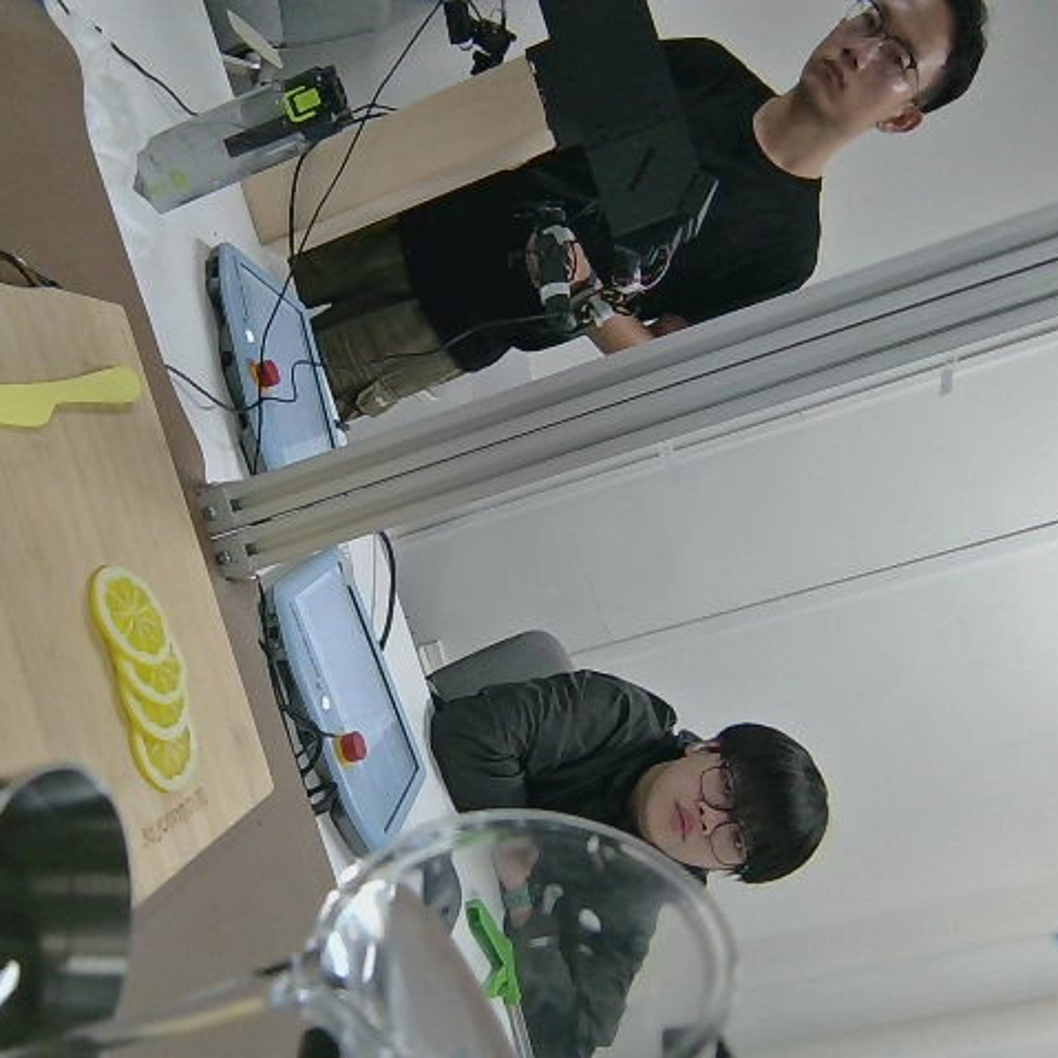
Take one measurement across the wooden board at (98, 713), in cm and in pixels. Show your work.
Real size ≈ 24.1 cm
Edges: (13, 428), (152, 891)
Apparent size = √((152 − 13)² + (891 − 428)²) = 483 px
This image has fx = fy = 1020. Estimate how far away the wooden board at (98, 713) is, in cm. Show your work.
Depth = focal length × real size ÷ apparent size = 1020 × 24.1 ÷ 483 = 50.9 cm
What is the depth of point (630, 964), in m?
0.14
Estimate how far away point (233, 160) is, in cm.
97.7
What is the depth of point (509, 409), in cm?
65.1
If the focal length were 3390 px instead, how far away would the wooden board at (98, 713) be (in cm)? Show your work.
Depth = focal length × real size ÷ apparent size = 3390 × 24.1 ÷ 483 = 169.1 cm
